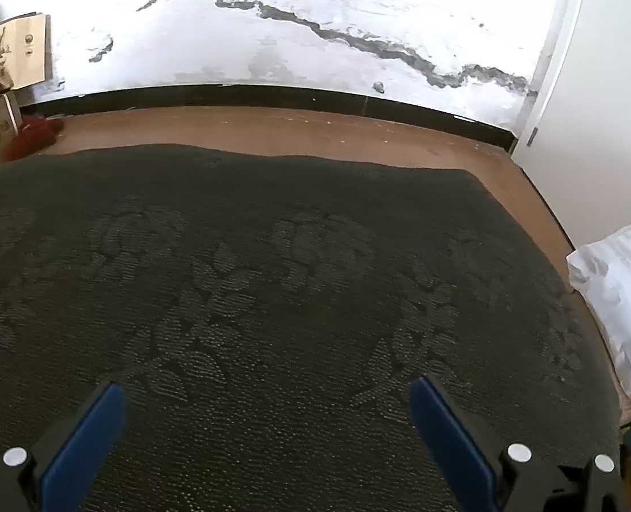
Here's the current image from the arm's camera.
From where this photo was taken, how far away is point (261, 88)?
53.4 inches
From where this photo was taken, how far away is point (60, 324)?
7.9 inches
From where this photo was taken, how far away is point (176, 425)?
6.9 inches
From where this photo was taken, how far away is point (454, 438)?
3.1 inches
